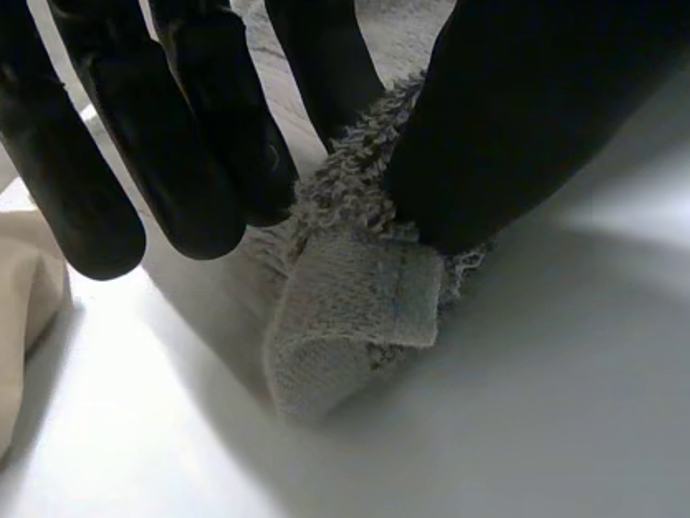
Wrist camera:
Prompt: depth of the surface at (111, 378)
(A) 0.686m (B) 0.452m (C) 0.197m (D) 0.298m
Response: (C) 0.197m

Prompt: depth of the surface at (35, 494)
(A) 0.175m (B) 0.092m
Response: (A) 0.175m

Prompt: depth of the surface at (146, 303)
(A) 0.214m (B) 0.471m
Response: (A) 0.214m

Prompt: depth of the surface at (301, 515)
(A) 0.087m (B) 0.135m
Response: (B) 0.135m

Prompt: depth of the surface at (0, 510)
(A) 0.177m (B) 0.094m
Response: (A) 0.177m

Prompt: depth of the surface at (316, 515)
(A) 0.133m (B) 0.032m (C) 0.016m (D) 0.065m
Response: (A) 0.133m

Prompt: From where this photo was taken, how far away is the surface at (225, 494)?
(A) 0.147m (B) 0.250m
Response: (A) 0.147m

